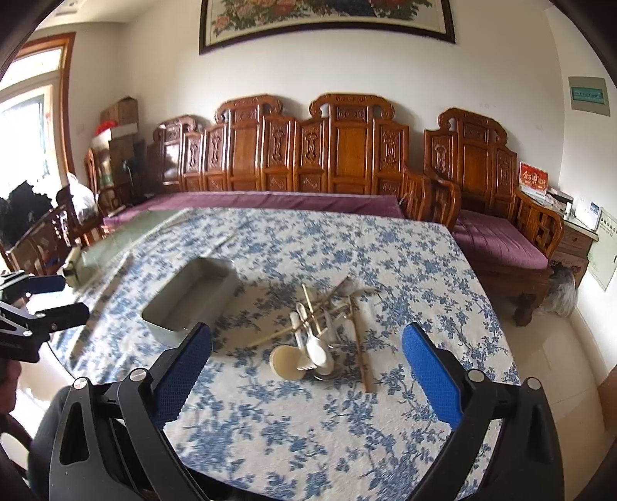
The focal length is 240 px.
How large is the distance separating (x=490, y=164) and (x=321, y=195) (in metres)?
1.133

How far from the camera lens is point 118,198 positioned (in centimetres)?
143.5

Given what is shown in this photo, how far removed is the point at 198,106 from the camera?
141.8cm

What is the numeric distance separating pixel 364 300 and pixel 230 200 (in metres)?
1.158

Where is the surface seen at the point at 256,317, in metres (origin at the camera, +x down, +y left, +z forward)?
(0.104, 0.092, 0.417)

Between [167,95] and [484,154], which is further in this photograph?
[167,95]

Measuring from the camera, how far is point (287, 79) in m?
1.222

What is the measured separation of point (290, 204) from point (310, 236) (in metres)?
0.619

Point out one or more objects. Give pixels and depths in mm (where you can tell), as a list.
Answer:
- empty grey metal tray (191, 297): 458 mm
- side cabinet (575, 239)

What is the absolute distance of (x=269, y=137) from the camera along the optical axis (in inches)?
54.79

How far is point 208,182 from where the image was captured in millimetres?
1585

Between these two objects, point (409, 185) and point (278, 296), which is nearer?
point (278, 296)

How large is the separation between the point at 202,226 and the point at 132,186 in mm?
1370

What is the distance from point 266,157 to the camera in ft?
4.714

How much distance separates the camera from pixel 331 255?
0.590 meters

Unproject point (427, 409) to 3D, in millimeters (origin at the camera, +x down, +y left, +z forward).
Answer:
(205, -166, 248)

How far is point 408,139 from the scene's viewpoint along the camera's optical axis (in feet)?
3.927

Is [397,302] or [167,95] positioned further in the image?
[167,95]
